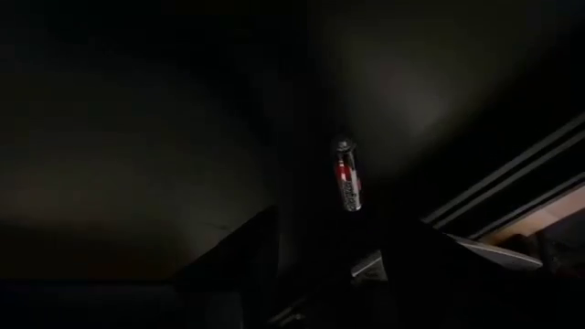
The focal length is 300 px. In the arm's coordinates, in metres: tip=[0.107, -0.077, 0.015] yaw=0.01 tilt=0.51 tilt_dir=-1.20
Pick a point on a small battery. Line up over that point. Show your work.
Small battery: pixel (345, 170)
Going straight down, the gripper lands at: (308, 162)
Gap right in the picture ≈ 0.015 m
Gap up in the picture ≈ -0.001 m
Picture right, in the arm's axes = (cos(yaw), sin(yaw)) = (cos(0.01), sin(0.01)) = (1.000, 0.010)
Picture up, in the arm's axes = (-sin(yaw), cos(yaw)) = (-0.010, 1.000)
Move = gap right × picture right + gap up × picture up = 0.015 × (1.000, 0.010) + (-0.001) × (-0.010, 1.000) = (0.015, -0.001) m
New position = tip + move = (0.107, -0.077) + (0.015, -0.001) = (0.122, -0.078) m
Distance to move = √(0.015² + (-0.001)²) = 0.015 m
Lined up already (within 0.02 m)? 0.015 < 0.02, so yes
